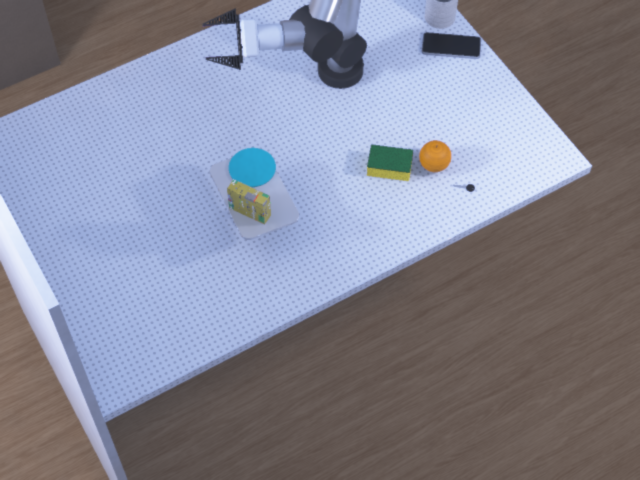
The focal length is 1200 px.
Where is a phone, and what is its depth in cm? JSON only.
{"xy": [451, 45], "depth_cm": 291.6}
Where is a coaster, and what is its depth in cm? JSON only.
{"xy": [252, 167], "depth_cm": 262.2}
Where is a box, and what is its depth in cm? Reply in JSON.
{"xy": [249, 201], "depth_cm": 250.1}
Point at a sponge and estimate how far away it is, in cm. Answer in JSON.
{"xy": [389, 162], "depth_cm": 269.4}
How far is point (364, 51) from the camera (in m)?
2.798
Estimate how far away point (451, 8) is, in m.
2.903
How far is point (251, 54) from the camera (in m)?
2.461
